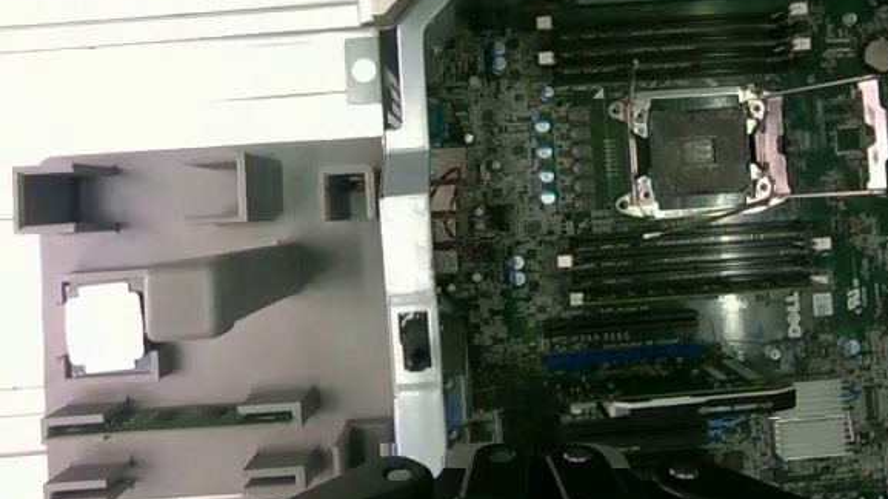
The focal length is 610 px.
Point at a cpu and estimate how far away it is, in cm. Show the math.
Location: (105, 324)
Edges: (100, 283), (107, 371)
Apparent size = √((107 - 100)² + (371 - 283)²) = 88 px
Physical size ≈ 5.1 cm
Distance = focal length × physical size / apparent size = 610 × 5.1 / 88 = 35.4 cm
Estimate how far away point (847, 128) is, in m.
0.364
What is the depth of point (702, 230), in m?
0.358
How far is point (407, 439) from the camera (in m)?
0.202
